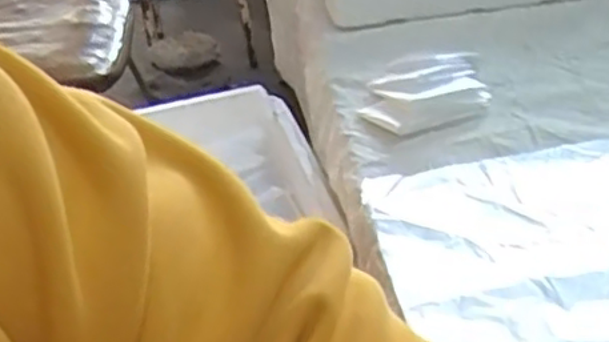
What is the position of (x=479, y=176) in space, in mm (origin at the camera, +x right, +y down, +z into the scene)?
(140, 4, 590)

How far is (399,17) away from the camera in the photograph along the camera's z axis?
0.864 metres

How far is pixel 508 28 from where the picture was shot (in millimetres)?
812

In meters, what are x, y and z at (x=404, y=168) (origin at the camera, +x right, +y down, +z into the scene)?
(0.082, -0.002, 0.607)

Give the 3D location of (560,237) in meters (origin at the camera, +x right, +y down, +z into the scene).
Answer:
(0.183, 0.048, 0.520)

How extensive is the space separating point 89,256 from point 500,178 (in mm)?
432

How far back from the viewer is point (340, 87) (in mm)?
740

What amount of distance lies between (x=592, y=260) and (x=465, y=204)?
0.349 ft

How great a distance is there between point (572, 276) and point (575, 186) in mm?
95

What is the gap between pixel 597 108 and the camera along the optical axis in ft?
2.154

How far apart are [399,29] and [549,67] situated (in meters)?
0.199

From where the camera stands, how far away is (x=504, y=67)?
722 millimetres

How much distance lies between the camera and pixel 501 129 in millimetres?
645

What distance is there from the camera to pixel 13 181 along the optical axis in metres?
0.202

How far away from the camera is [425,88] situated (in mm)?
661

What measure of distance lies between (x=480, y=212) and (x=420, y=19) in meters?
0.353

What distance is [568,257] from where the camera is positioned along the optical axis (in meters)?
0.501

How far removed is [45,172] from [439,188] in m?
0.415
